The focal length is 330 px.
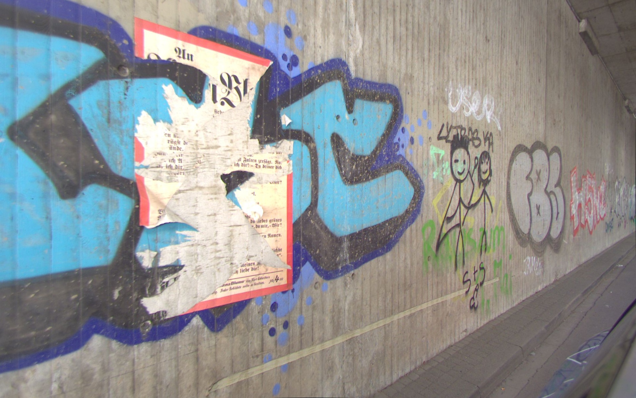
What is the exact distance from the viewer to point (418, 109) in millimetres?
2738

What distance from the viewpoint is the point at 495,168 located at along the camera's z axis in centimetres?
381

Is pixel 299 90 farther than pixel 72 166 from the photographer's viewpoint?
Yes

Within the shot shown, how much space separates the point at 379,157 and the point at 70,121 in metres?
1.83

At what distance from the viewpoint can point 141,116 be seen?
1264 millimetres

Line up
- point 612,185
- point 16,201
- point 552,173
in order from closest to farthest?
point 16,201
point 552,173
point 612,185

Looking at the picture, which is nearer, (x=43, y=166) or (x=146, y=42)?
(x=43, y=166)

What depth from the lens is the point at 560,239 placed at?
580 centimetres

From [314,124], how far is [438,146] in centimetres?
146

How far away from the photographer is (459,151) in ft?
10.7

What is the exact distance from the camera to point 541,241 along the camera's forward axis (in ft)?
16.2

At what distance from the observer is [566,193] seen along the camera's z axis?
5.98 metres

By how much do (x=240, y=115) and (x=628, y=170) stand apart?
15.7 meters

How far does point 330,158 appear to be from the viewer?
6.42 ft

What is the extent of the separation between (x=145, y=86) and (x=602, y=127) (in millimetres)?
10848

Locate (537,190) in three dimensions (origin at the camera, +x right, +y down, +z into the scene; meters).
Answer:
(3.32, -0.06, 4.89)

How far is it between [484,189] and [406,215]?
1546 millimetres

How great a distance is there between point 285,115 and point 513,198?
12.3 feet

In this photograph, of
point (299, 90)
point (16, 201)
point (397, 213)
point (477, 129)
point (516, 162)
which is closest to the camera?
point (16, 201)

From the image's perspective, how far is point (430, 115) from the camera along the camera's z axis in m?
2.86

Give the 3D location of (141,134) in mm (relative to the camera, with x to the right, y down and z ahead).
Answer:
(-678, -229, 1298)

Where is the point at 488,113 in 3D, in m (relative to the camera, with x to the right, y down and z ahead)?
(1.94, -0.87, 3.65)

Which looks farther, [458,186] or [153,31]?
[458,186]
